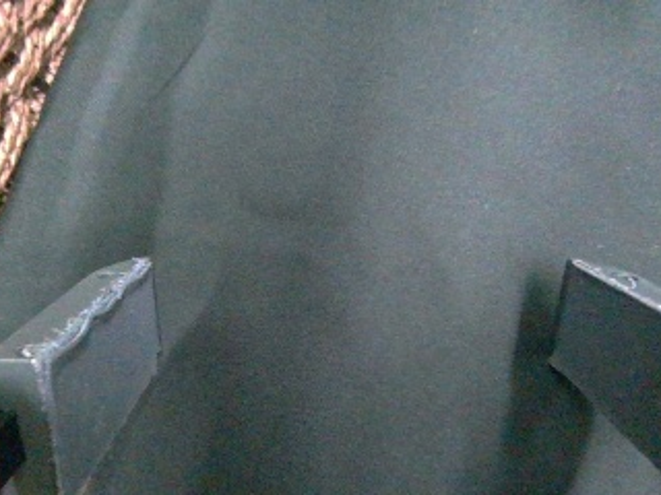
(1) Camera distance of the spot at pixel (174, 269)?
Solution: roughly 106 mm
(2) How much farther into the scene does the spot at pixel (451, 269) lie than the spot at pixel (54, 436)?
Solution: roughly 57 mm
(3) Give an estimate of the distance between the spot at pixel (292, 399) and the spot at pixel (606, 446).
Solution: roughly 70 mm
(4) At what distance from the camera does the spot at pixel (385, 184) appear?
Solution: roughly 120 mm
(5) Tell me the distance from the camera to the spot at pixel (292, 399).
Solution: roughly 113 mm
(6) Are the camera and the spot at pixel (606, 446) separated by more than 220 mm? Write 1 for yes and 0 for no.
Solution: 0
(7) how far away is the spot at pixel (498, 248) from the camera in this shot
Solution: roughly 117 mm
